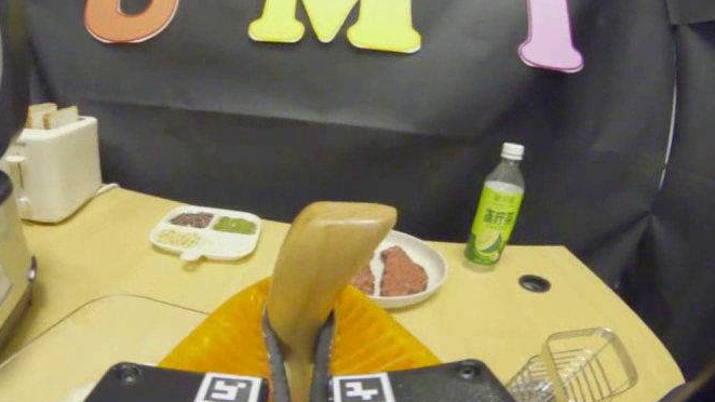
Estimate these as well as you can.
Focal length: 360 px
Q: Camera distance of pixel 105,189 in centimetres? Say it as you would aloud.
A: Fifty-eight centimetres.
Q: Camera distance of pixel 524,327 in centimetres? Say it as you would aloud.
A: Thirty-nine centimetres.
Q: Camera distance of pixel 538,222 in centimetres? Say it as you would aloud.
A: Eighty centimetres.
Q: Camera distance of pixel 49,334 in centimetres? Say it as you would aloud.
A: Twenty-one centimetres.
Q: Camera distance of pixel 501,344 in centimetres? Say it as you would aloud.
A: Thirty-six centimetres.
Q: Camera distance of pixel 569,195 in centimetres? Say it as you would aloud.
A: Seventy-eight centimetres.
